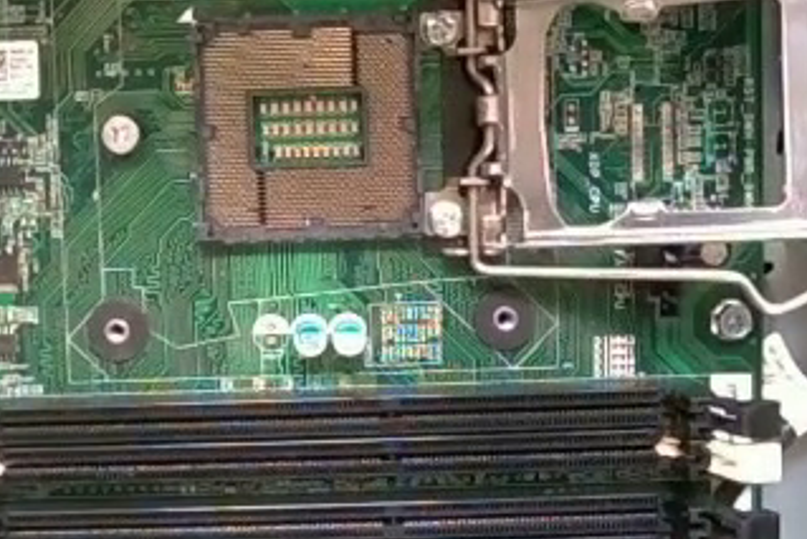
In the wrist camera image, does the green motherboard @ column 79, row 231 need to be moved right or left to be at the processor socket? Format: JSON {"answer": "right"}
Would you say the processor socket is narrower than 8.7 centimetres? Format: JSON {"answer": true}
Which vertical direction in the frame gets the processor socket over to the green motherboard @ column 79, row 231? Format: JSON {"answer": "down"}
